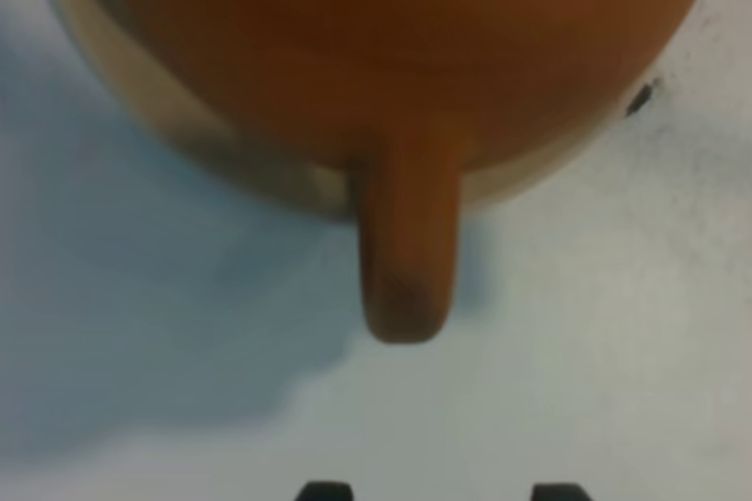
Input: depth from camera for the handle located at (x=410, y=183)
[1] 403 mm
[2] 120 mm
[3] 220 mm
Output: 2
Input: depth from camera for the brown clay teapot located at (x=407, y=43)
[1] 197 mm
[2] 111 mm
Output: 2
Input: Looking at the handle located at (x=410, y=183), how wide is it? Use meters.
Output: 0.013 m
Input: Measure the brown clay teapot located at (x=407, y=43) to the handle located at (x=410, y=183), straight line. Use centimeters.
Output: 1.8 cm
